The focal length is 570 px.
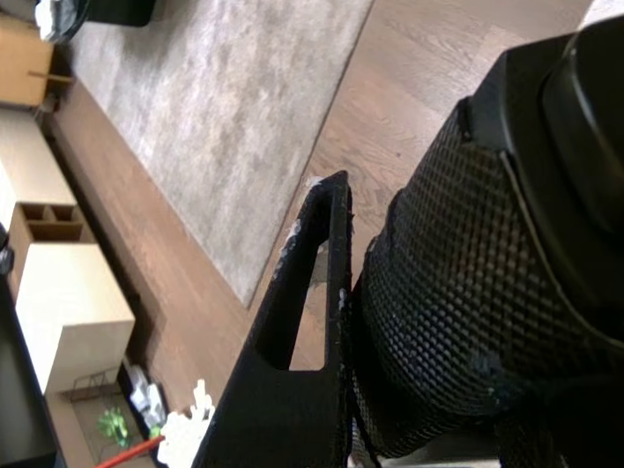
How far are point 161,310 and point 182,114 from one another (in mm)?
884

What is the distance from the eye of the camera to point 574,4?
1.184m

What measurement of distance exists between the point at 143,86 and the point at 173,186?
0.602 m

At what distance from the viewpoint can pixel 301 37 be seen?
191.9cm

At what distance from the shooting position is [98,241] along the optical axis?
3.221m

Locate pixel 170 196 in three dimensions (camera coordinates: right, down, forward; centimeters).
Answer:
(-62.8, -17.3, 261.5)

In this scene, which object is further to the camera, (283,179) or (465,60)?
(283,179)

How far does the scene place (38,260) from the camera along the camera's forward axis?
278.6 cm

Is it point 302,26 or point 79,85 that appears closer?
point 302,26

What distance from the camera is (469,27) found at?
1403 millimetres

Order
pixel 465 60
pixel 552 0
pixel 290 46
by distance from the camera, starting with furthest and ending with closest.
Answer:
pixel 290 46 > pixel 465 60 > pixel 552 0

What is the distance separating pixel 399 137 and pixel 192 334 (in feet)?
4.362

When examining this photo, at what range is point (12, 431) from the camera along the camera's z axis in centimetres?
249.9

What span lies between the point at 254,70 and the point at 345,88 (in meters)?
0.508

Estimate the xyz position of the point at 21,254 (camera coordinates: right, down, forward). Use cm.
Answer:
(-145.5, 9.9, 300.0)

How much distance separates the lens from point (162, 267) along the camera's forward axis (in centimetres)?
266.2

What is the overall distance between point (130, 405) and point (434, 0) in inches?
88.69

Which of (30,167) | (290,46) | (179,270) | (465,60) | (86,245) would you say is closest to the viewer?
(465,60)

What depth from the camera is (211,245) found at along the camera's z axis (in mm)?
2332

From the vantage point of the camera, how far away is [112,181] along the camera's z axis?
3.132 metres

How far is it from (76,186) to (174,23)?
4.605 feet

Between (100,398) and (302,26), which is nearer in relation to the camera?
(302,26)

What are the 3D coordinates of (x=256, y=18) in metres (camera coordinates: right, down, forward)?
(-0.206, -0.806, 2.129)
